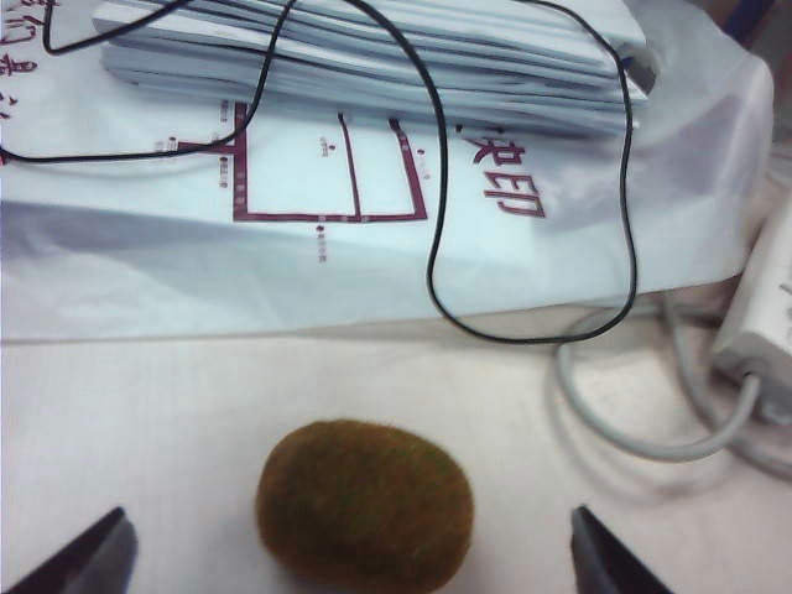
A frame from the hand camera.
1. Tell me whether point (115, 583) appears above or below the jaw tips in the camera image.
below
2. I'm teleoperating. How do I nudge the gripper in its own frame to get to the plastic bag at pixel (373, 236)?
1.0 cm to the left; 3.7 cm down; 18.5 cm forward
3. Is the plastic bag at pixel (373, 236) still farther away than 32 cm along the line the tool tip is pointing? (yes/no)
no
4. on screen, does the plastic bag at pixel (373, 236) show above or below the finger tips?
above
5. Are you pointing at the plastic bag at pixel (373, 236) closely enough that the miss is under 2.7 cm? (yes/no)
no
